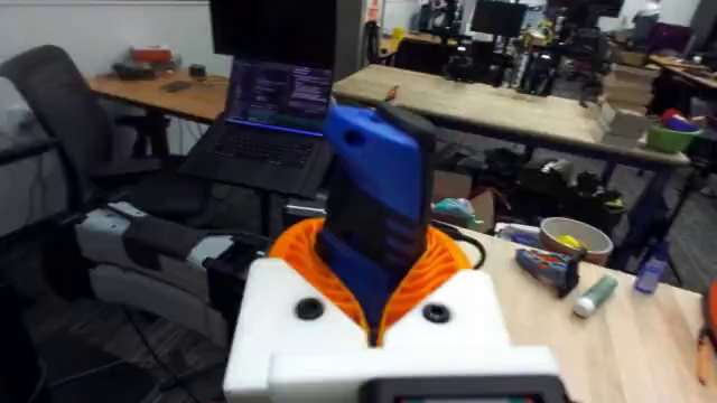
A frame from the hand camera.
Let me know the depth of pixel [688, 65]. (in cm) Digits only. 483.6
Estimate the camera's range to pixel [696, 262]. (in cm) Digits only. 249.4
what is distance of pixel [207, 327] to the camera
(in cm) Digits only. 45.7
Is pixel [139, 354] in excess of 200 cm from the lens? no
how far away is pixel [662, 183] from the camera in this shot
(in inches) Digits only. 79.1
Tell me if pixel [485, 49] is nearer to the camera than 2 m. no
